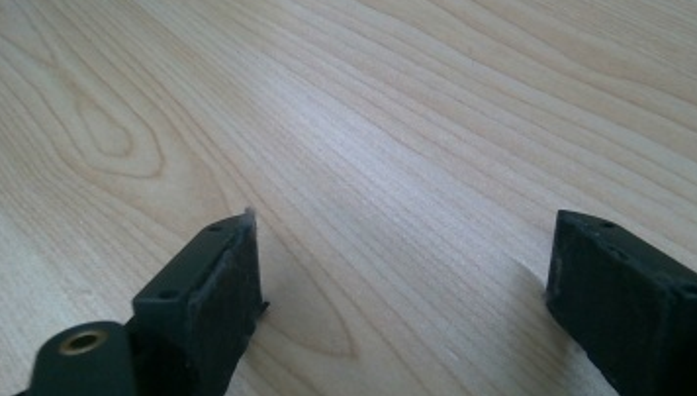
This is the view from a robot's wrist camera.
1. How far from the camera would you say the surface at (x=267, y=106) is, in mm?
149 mm
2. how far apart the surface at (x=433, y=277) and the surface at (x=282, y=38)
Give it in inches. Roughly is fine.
4 in
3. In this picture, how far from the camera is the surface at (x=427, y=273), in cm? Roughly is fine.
12 cm
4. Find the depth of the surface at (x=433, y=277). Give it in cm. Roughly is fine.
12 cm
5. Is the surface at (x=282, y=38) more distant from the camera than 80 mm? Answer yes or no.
Yes
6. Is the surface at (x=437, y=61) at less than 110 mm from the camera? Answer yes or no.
No
